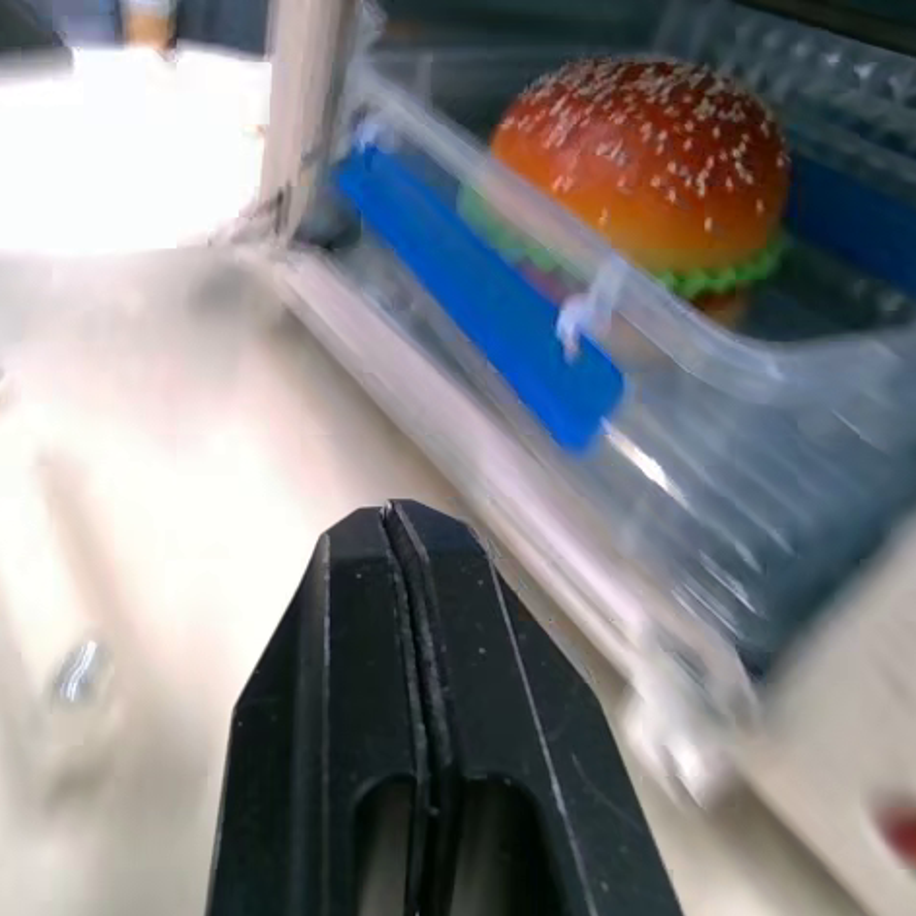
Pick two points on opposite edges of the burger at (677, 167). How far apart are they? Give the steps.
True size ≈ 9.3 cm
Endpoints: (554, 72), (780, 246)
Size in the image = √((780 - 554)² + (246 - 72)²) = 285 px
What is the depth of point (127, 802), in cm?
15.9
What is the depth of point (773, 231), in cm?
24.3
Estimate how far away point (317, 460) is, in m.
0.257
